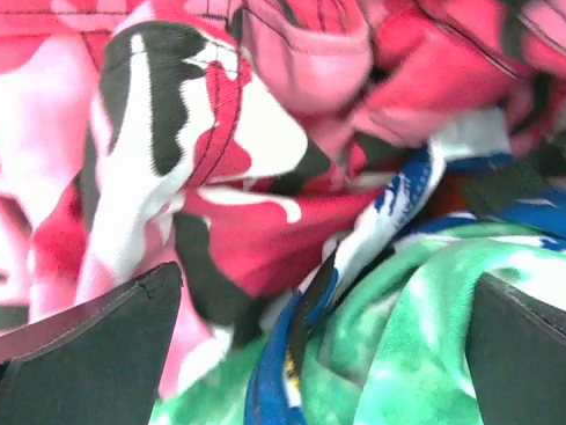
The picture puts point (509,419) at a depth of 10.0cm.
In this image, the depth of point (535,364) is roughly 8.8cm.
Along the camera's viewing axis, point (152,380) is 12.9cm out.
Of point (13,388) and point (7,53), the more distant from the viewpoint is point (7,53).
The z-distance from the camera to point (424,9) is 14.3cm.
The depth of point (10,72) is 15.7cm.
